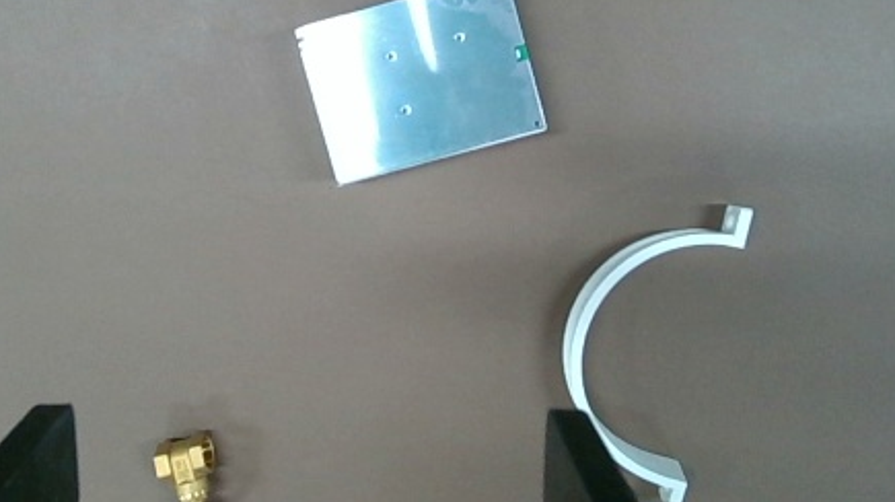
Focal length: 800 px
gripper centering move for the brass valve at x=186, y=459:
Left 10.5 centimetres, then down 17.3 centimetres
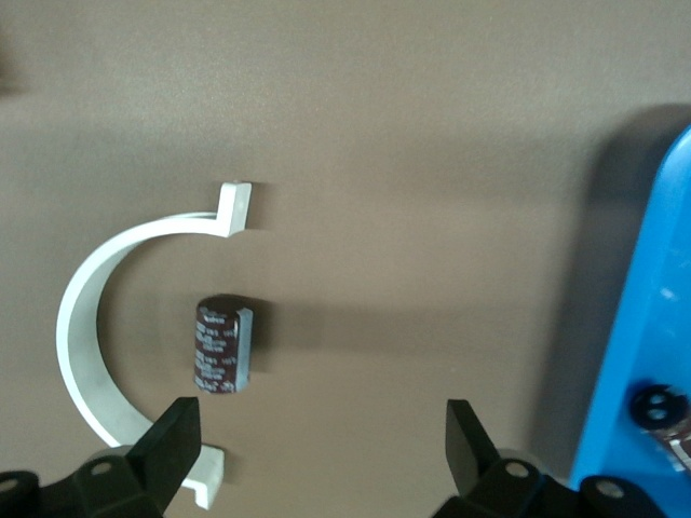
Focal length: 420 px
gripper centering move for the dark electrolytic capacitor at x=224, y=315:
Left 5.2 centimetres, then up 3.2 centimetres
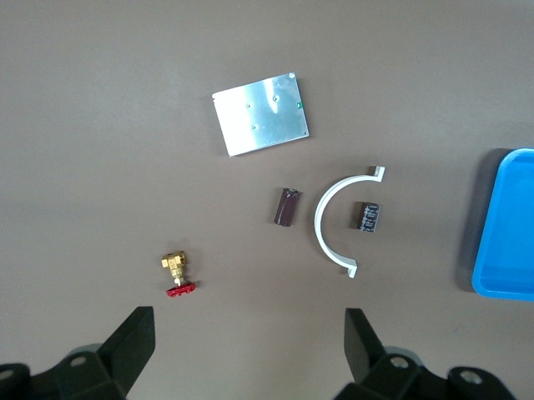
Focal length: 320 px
gripper centering move for the dark brown electrolytic capacitor at x=289, y=195:
Right 4.3 centimetres, then up 4.3 centimetres
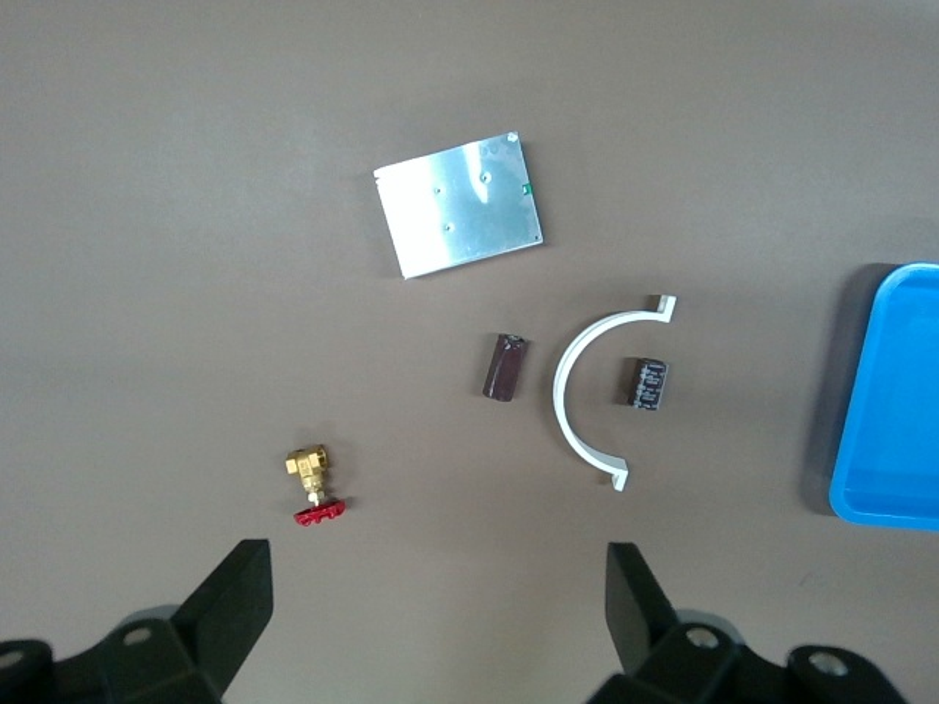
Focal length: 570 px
gripper centering move for the dark brown electrolytic capacitor at x=509, y=345:
Right 4.3 centimetres, then up 4.1 centimetres
